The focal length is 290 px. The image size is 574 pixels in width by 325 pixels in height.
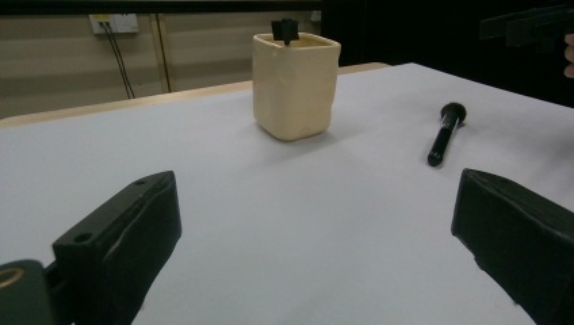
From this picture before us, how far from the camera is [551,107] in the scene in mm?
496

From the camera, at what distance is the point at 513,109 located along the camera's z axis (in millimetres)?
486

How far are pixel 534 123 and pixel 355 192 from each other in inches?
13.97

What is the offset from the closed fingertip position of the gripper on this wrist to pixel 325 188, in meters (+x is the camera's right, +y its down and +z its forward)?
(0.027, 0.018, 0.168)

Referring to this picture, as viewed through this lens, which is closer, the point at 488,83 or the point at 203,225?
the point at 203,225

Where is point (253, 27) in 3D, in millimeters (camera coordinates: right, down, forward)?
(-183, -731, 1587)

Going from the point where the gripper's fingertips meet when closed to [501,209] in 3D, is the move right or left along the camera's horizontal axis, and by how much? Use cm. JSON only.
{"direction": "right", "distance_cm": 4.4}

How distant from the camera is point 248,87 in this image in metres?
0.572

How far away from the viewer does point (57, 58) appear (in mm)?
1134

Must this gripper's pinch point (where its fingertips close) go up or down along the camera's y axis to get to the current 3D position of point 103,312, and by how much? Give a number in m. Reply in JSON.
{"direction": "down", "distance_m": 0.024}

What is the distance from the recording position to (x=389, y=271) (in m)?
0.206

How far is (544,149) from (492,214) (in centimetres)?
40.5

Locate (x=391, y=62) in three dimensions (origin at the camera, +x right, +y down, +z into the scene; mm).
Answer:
(496, -474, 1392)

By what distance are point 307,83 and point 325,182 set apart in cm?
10.8

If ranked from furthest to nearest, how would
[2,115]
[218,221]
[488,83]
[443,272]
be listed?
[2,115] > [488,83] > [218,221] > [443,272]

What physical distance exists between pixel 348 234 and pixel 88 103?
1.414 meters

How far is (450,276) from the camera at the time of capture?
205 mm

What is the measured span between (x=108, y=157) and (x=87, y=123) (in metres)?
0.096

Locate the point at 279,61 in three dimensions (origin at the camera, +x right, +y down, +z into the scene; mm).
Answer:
(-8, -102, 296)

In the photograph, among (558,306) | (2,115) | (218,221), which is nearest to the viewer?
(558,306)

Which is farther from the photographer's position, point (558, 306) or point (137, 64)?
point (137, 64)

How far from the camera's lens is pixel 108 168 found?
290 mm

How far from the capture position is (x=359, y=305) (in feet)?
0.602

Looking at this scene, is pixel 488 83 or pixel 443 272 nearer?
pixel 443 272

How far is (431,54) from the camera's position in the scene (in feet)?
3.934

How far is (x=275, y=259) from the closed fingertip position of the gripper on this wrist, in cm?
11.6

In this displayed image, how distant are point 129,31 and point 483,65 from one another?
1.393 m
